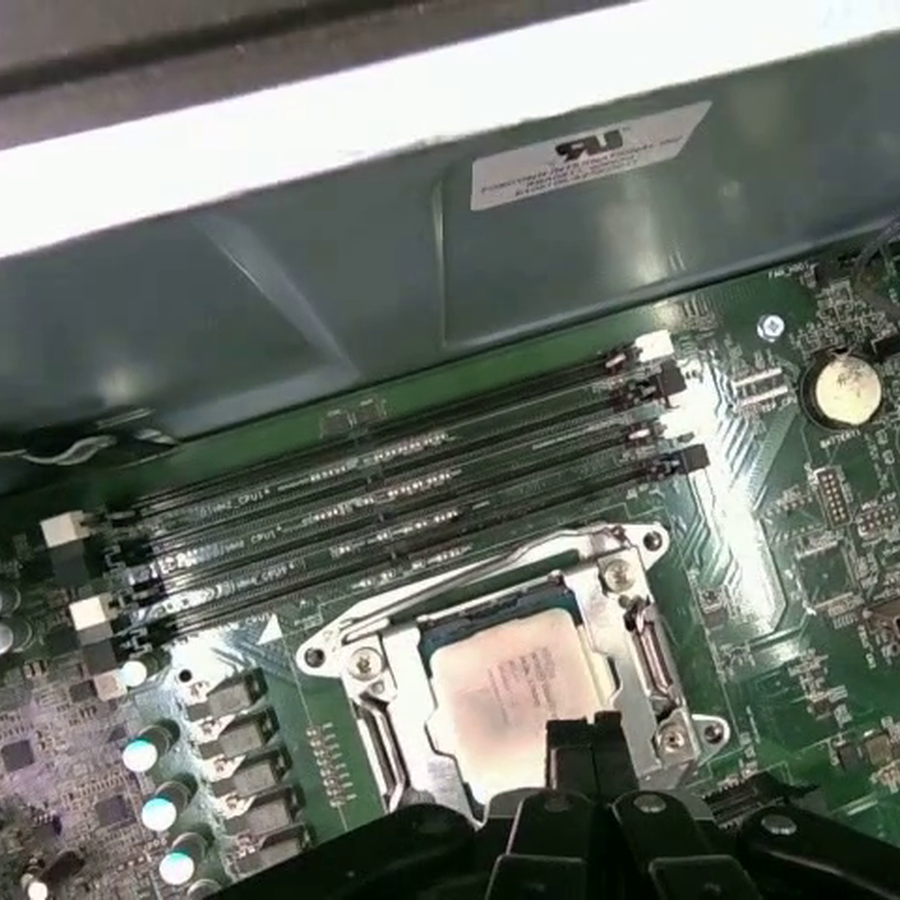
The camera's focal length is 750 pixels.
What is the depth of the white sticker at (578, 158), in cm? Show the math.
Physical size ≈ 3.0 cm
Edge pixels: (473, 186), (696, 127)
Size in the image = √((696 - 473)² + (186 - 127)²) = 231 px
Depth = focal length · physical size / size in the image = 750 · 3.0 / 231 = 9.7 cm
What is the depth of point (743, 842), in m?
0.102
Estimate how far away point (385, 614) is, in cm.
19.1
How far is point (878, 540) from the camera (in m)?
0.214
